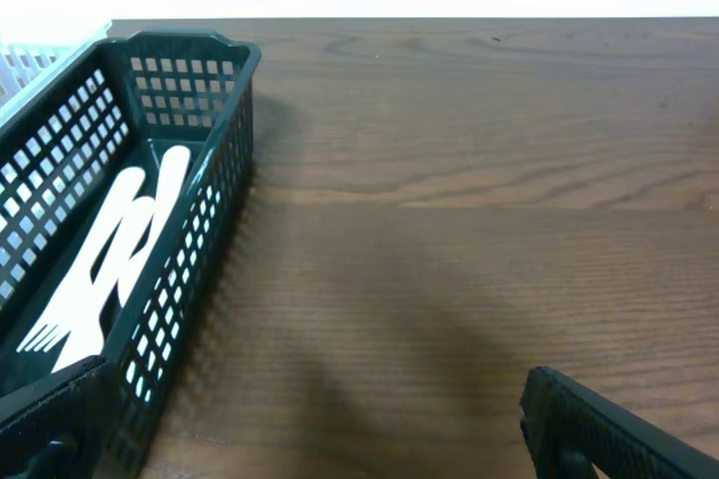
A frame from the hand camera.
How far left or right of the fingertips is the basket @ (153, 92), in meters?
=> left: 0.130 meters
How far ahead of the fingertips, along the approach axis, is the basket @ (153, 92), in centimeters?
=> 28.2 centimeters
